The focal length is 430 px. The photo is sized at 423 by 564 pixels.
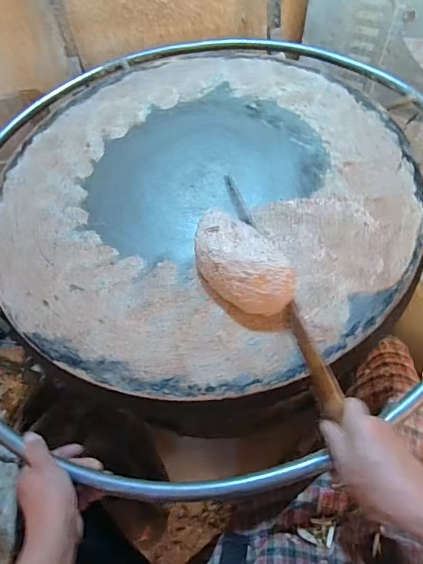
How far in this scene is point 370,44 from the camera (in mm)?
883

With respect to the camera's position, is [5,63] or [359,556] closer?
[359,556]

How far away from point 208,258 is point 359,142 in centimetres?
32.2

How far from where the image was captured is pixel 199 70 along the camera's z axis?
77.3 cm

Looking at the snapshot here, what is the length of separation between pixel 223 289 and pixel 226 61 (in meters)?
0.50

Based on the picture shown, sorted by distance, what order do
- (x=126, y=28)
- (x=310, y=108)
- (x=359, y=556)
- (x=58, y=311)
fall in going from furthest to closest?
(x=126, y=28) > (x=310, y=108) > (x=58, y=311) > (x=359, y=556)

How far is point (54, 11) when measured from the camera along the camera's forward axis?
0.82m

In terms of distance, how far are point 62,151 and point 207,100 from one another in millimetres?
261

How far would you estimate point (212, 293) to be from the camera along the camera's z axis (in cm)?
53.6

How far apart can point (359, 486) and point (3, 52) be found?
1.07m

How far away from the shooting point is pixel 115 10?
2.931 feet

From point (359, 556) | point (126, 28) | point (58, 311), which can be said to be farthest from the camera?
point (126, 28)

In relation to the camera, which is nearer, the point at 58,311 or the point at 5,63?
the point at 58,311

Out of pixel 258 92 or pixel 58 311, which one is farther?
pixel 258 92

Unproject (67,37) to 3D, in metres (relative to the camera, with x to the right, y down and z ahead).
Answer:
(-0.292, -0.499, 0.858)

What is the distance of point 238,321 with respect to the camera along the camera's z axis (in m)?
0.52

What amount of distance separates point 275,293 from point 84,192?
0.35 m

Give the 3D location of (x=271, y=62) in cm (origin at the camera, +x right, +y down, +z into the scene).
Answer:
(11.2, -40.6, 76.7)

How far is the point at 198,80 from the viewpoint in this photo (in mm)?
755

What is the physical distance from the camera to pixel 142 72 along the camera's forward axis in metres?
0.79

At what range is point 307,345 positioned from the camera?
0.47 metres

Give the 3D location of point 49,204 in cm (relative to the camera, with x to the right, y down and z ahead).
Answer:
(-24.2, -11.7, 64.1)

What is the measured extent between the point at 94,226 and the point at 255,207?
233mm
